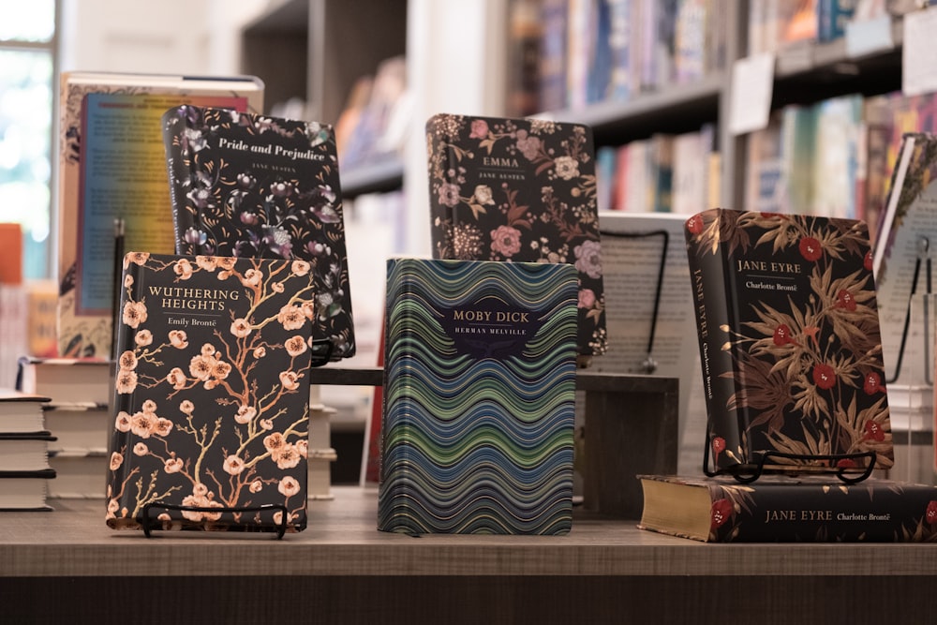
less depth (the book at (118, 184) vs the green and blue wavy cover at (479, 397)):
The green and blue wavy cover
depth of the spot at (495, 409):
1.38 metres
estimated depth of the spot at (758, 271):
1.44 metres
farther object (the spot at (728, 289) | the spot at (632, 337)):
The spot at (632, 337)
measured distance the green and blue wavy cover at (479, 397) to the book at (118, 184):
0.40 metres
